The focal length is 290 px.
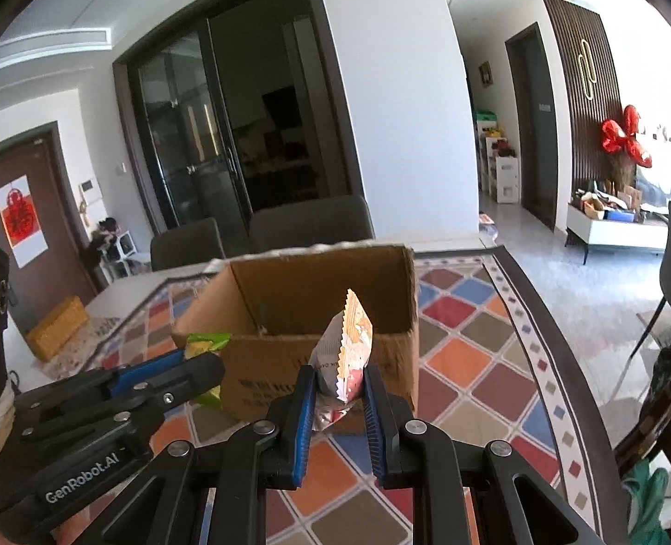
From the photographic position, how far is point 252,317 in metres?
0.397

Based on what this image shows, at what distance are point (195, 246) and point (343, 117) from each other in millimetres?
904

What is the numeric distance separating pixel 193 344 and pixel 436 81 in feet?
4.742

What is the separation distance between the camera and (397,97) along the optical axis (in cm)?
115.2

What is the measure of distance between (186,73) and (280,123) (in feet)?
6.052

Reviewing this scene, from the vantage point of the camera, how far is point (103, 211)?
1766 millimetres

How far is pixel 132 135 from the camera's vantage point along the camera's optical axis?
4.885ft

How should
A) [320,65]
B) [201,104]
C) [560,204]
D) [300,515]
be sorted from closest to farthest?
[300,515]
[320,65]
[201,104]
[560,204]

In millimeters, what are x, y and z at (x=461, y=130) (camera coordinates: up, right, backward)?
(703, 602, -1167)

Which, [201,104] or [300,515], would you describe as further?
[201,104]

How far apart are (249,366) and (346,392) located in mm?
156

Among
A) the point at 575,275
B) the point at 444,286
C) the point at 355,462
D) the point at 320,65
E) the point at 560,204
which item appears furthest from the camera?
the point at 560,204

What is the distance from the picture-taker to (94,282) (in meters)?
1.764

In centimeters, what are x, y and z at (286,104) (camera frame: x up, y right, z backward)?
(197.9, -57.2, -289.5)

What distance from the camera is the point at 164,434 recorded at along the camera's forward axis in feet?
0.963

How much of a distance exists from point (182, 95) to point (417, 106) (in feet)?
4.701

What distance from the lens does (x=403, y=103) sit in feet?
3.813

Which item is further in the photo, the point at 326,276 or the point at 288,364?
the point at 326,276

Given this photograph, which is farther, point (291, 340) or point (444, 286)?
point (444, 286)

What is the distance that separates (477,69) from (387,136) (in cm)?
356.7

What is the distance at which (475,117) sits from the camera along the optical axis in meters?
3.140

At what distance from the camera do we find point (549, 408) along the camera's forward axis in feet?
0.737

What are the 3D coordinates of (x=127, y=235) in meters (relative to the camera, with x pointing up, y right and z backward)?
(0.332, -1.640, -1.806)
